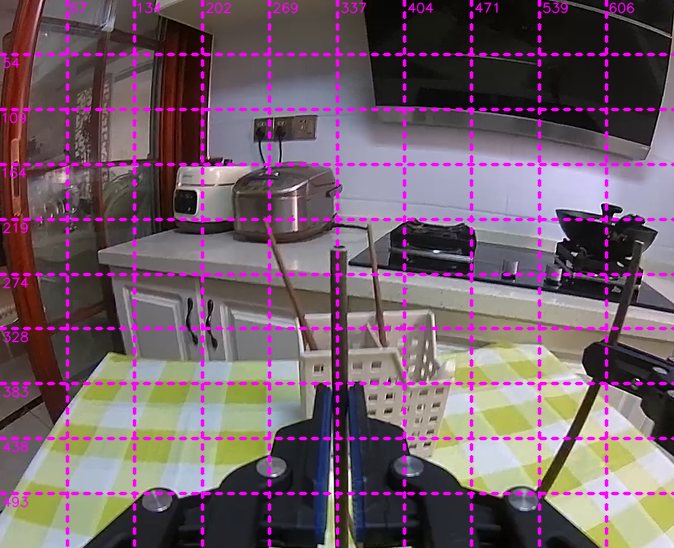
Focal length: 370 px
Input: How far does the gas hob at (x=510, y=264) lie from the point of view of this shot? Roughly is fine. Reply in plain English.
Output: It's about 713 millimeters away.
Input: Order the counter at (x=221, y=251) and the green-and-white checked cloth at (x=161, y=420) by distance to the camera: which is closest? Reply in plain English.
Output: The nearer one is the green-and-white checked cloth.
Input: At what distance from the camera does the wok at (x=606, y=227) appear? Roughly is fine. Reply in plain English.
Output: Around 685 millimeters.
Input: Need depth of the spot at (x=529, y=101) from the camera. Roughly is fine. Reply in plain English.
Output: 886 millimeters.
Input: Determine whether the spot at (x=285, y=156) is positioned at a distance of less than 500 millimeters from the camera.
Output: No.
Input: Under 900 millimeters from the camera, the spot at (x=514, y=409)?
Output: Yes.
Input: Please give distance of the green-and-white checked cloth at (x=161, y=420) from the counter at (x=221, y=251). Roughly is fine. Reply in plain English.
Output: Roughly 559 millimeters.
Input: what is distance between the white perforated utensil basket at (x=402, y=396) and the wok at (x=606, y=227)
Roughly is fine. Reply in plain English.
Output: That's roughly 702 millimeters.
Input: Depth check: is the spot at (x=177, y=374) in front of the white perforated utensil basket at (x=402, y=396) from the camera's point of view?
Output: No.
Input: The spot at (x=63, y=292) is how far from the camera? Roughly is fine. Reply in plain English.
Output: That's 977 millimeters.
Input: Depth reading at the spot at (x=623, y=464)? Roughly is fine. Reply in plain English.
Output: 310 millimeters, roughly.
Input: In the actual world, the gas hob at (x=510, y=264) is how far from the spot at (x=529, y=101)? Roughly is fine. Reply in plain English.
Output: Around 550 millimeters.
